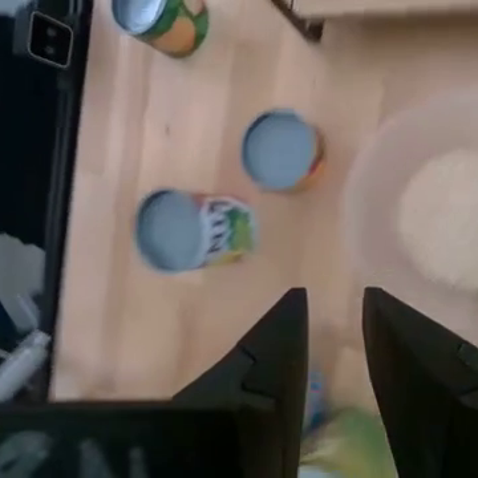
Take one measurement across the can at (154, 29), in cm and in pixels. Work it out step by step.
True span ≈ 7.1 cm
Edges: (124, 29), (207, 29)
Span in the image = 207 − 124 = 83 px
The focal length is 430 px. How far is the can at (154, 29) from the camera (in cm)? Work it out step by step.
Distance from the camera = focal length × true span / span in the image = 430 × 7.1 / 83 = 36.8 cm
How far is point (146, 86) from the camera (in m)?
0.43
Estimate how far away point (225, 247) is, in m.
0.33
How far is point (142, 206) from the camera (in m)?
0.33
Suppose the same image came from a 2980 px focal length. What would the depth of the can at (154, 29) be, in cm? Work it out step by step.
Distance from the camera = focal length × true span / span in the image = 2980 × 7.1 / 83 = 254.9 cm
